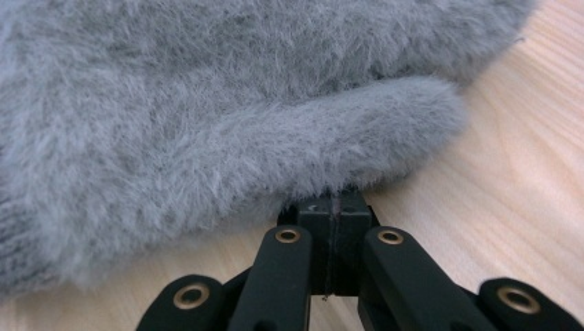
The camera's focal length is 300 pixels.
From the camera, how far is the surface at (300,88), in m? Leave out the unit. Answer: 0.086
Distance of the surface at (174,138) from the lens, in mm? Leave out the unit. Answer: 77
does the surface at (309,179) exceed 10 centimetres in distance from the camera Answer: no
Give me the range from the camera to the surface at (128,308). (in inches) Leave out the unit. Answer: 4.2
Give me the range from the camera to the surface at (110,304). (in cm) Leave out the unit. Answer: 10.8
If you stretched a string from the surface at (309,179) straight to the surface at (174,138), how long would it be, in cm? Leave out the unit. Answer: 3.6
